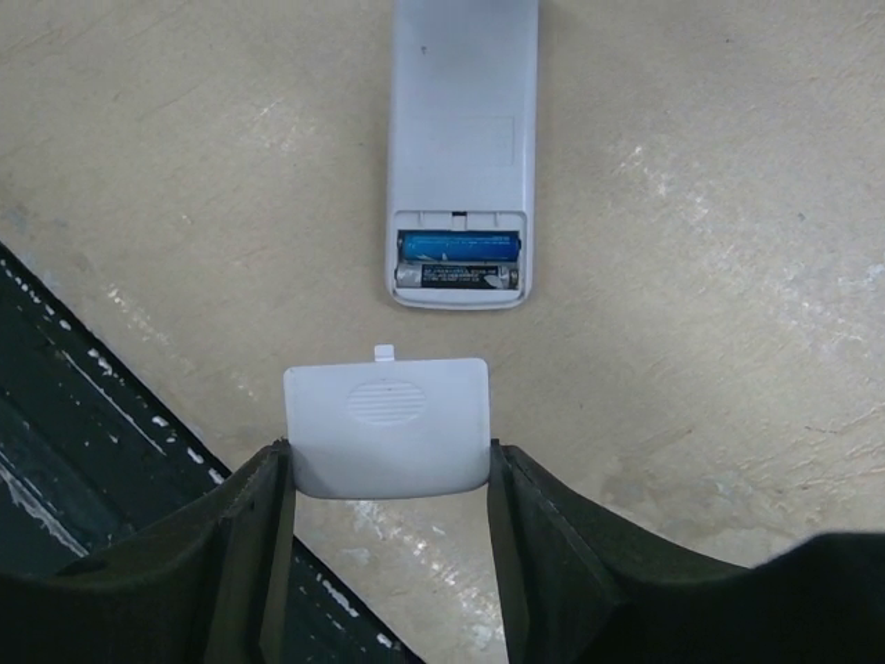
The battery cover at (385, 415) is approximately two inches in width.
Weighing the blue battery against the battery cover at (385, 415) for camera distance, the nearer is the battery cover.
